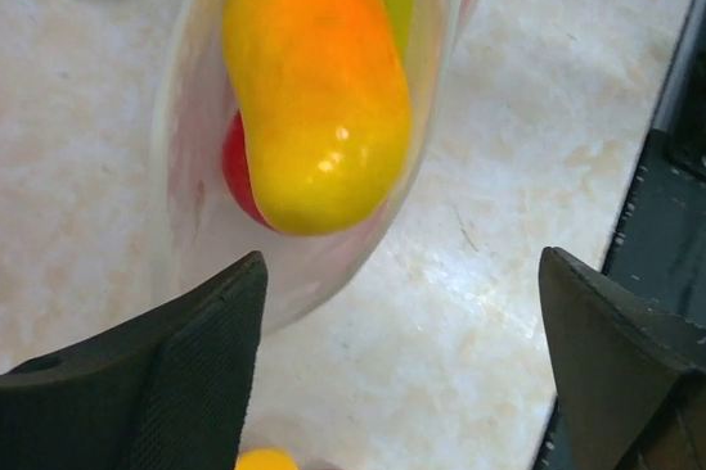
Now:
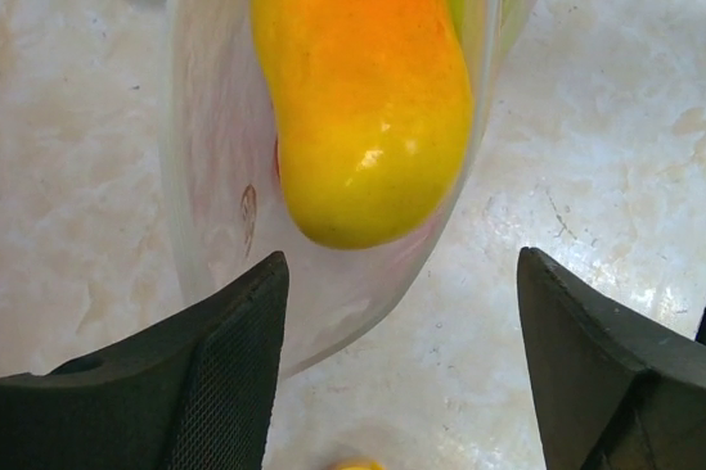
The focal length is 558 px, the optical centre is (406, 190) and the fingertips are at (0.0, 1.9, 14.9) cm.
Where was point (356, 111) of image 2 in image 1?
[322, 118]
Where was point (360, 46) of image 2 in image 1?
[326, 65]
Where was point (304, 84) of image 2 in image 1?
[276, 92]
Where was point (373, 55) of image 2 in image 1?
[337, 73]
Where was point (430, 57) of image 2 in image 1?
[382, 79]
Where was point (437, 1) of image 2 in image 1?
[388, 34]
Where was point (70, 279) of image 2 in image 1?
out of view
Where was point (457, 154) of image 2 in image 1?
[401, 161]
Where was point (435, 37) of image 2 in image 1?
[386, 63]
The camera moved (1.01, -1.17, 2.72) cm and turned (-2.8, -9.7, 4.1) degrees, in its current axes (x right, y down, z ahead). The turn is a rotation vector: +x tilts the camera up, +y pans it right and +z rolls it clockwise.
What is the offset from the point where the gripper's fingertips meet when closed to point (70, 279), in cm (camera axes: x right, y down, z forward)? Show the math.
Same point in image 1: out of view, so can't triangulate
Depth by eye ≈ 30.0 cm
Right of the camera ≈ -18.3 cm
Down from the camera ≈ 4.9 cm
From the fingertips = (right, down, depth) - fingertips = (-18.3, 4.9, 30.0) - (0.0, 1.9, 14.9) = (-18.3, 3.0, 15.1) cm
Between the fingers? no
